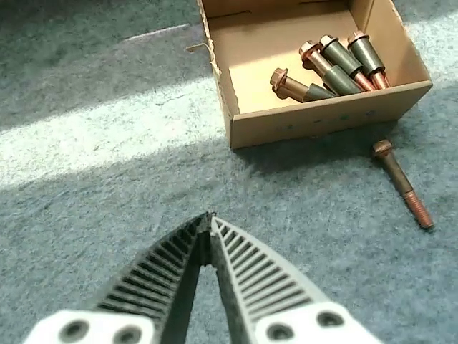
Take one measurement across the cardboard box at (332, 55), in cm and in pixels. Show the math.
Physical size ~ 16.0 cm
Opposite edges: (214, 74), (411, 43)
Size in pixels = sqrt((411 - 214)**2 + (74 - 43)**2) = 199 px
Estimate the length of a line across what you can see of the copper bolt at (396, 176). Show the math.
Physical size ~ 7.5 cm
Opposite edges: (378, 141), (425, 229)
Size in pixels = sqrt((425 - 378)**2 + (229 - 141)**2) = 100 px
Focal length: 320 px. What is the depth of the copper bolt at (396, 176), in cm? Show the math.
Distance from the camera = focal length * physical size / size in pixels = 320 * 7.5 / 100 = 24.0 cm
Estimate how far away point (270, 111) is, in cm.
22.7
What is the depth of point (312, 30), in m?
0.32
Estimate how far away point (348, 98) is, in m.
0.23
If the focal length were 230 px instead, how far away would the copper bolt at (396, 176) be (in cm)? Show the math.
Distance from the camera = focal length * physical size / size in pixels = 230 * 7.5 / 100 = 17.2 cm
